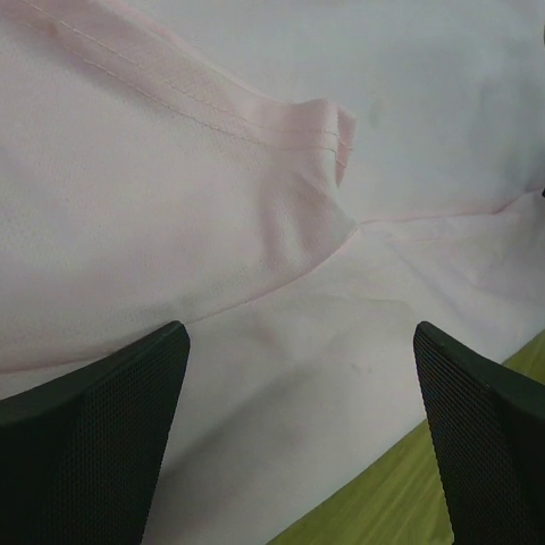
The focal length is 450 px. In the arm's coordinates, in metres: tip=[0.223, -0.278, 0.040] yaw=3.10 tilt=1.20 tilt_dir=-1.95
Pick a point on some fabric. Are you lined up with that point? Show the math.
Fabric: at (135, 192)
Spot straight below the gripper: (251, 338)
Gap right in the image ≈ -0.048 m
Gap up in the image ≈ 0.045 m
Image right, in the arm's axes = (cos(yaw), sin(yaw)) = (cos(3.10), sin(3.10)) = (-0.999, 0.042)
Image up, in the arm's axes = (-sin(yaw), cos(yaw)) = (-0.042, -0.999)
Move = gap right × image right + gap up × image up = -0.048 × (-0.999, 0.042) + 0.045 × (-0.042, -0.999) = (0.046, -0.047) m
Goal = tip + move = (0.223, -0.278) + (0.046, -0.047) = (0.269, -0.325) m
Distance to move = √(0.046² + (-0.047)²) = 0.066 m
Lined up (within 0.02 m)? 0.066 ≥ 0.02, so no
